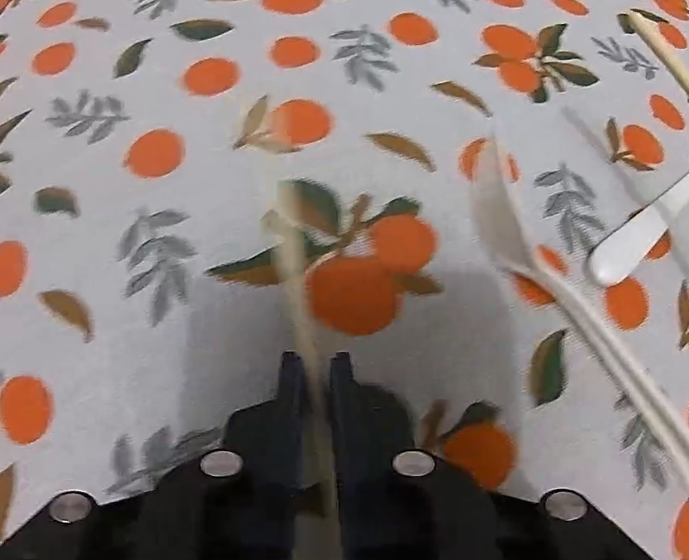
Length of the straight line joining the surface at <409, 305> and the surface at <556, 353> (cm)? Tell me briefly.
Around 4.8 cm, point to point.
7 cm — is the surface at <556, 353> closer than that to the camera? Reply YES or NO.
NO
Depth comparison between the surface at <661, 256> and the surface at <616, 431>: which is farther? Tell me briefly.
the surface at <661, 256>
